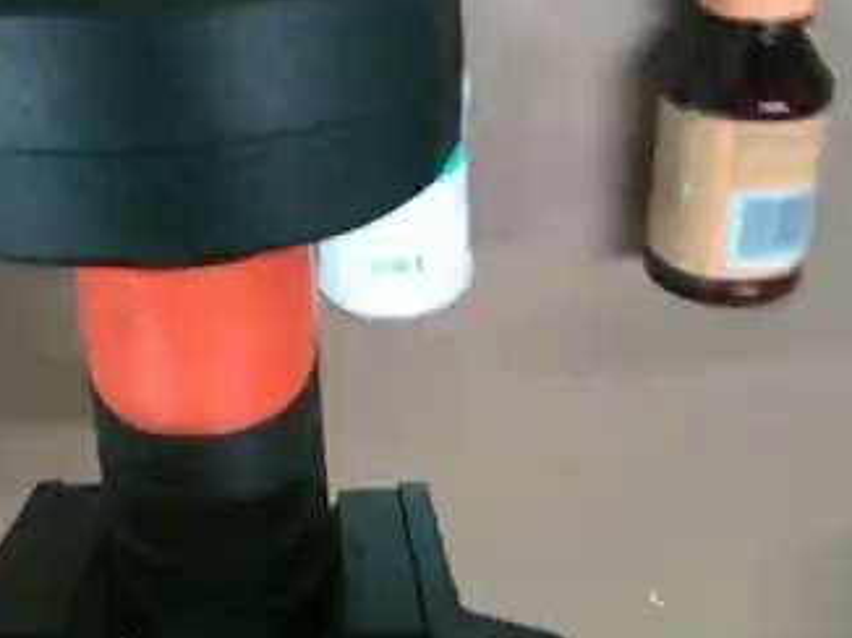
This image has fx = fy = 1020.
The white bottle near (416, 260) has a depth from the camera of 275 millimeters.
